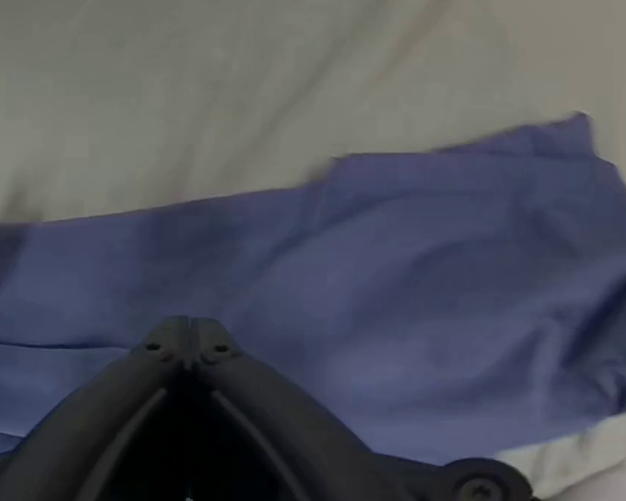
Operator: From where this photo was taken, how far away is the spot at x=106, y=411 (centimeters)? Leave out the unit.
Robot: 6.7
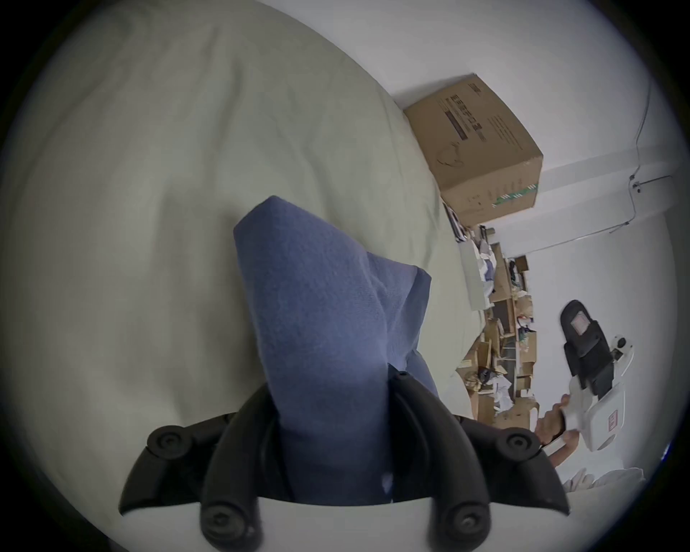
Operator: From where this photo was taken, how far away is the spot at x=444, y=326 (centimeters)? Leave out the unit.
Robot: 40.1
